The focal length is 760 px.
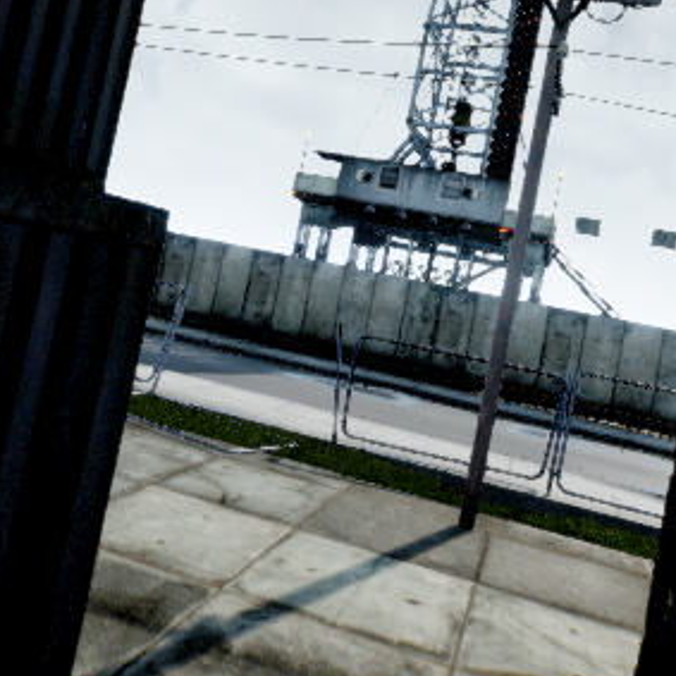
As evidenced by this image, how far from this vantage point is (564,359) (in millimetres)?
26000

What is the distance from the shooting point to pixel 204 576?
23.7 ft

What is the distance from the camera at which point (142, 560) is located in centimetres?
729

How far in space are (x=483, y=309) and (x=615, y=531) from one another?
48.9 ft

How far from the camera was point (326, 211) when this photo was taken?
33210 mm

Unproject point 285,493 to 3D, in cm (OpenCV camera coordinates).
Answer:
(-69, 198, 1031)

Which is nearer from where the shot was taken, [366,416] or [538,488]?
[538,488]

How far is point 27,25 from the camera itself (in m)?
4.37

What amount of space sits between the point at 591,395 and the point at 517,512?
48.2ft

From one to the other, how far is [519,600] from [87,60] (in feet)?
21.8

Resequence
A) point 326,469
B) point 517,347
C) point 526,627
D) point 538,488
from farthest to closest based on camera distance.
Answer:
point 517,347 > point 538,488 > point 326,469 > point 526,627

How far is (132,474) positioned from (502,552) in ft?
15.3

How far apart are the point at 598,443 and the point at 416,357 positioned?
721 centimetres

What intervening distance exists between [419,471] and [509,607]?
4786 millimetres

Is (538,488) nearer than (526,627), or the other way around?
(526,627)

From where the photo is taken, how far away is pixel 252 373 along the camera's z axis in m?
21.9

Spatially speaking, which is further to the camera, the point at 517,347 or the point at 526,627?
the point at 517,347

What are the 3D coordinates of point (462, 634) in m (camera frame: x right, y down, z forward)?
(1.10, 2.58, 7.16)

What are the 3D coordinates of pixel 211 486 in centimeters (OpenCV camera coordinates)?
(-160, 182, 995)

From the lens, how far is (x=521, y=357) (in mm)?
26367

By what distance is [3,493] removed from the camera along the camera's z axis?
2.96m

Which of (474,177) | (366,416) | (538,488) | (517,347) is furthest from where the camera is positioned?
(474,177)

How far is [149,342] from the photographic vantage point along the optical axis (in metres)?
24.1
